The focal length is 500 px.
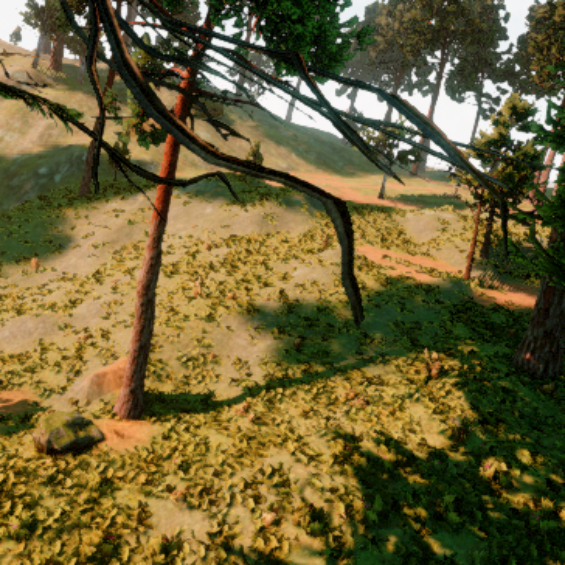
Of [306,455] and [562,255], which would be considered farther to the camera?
[306,455]

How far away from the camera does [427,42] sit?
57.4 meters

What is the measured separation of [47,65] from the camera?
56.4 metres

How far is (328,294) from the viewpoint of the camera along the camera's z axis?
71.4ft

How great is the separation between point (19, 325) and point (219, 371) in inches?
352

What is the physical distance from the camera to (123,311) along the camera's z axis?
2090 centimetres

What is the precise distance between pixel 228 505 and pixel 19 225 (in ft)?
79.0

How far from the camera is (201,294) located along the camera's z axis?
21.6 m

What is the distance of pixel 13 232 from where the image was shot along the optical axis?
2893 cm

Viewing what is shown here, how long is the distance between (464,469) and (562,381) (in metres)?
5.44

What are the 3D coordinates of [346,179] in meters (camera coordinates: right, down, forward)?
(7.27, -12.23, 57.46)

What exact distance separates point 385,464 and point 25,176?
34896 millimetres

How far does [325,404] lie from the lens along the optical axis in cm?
1628

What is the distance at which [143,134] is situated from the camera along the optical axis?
15.6 meters

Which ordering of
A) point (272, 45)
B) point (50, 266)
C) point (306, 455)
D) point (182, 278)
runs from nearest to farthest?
point (306, 455), point (272, 45), point (182, 278), point (50, 266)

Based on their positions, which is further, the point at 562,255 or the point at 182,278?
the point at 182,278

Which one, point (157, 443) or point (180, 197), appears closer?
point (157, 443)

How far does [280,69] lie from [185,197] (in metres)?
20.7

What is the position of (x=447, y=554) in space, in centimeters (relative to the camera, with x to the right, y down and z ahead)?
(315, 521, 1114)

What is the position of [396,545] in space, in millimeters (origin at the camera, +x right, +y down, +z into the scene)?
(2224, 5218, 11400)

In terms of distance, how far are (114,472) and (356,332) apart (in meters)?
9.95

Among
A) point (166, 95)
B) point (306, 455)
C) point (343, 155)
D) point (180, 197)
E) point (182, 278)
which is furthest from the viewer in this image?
point (343, 155)

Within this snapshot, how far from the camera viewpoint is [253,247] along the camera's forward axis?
2645cm
